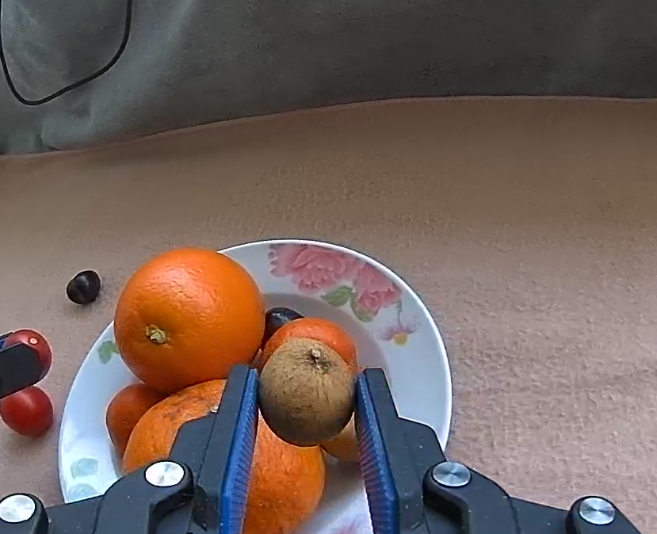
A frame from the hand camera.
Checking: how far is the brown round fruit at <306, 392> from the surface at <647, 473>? 15.1cm
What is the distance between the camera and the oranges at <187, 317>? 17.7cm
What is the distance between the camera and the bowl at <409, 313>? 20.6cm
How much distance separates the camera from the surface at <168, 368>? 17.9cm
